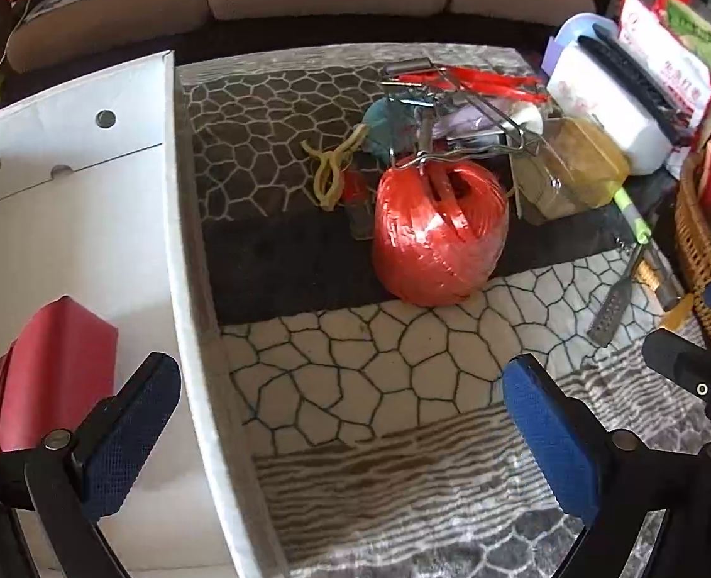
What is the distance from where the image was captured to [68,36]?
608 mm

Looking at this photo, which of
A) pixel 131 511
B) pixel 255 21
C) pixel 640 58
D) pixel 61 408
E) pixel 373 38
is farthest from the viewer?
pixel 373 38

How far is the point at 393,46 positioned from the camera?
0.48 metres

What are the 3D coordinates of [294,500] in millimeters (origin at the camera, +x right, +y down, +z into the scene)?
(-36, 132, 213)

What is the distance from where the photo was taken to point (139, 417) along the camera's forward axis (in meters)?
0.09

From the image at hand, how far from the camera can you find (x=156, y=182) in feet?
1.05

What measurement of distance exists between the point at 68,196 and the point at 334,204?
271mm

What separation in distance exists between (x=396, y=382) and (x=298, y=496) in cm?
9.9

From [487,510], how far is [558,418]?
0.18 meters

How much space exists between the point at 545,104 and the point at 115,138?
42.7 cm

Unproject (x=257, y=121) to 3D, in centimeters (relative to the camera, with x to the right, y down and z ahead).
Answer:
(-10.5, -17.8, 37.7)

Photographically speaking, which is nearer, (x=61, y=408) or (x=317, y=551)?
(x=61, y=408)

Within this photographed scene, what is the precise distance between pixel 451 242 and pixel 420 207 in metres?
0.03

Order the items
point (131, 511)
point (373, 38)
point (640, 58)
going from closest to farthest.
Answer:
point (131, 511) → point (640, 58) → point (373, 38)

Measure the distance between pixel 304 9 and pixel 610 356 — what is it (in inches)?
37.40

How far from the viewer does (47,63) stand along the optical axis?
63.7 cm

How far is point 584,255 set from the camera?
32.2 cm

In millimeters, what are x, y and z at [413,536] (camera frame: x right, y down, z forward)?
(37, 156, 205)

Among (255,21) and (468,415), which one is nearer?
(468,415)

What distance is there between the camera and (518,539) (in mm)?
203

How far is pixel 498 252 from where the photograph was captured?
0.793 ft

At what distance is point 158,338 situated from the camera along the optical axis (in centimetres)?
25.1

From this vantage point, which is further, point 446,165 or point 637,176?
point 637,176
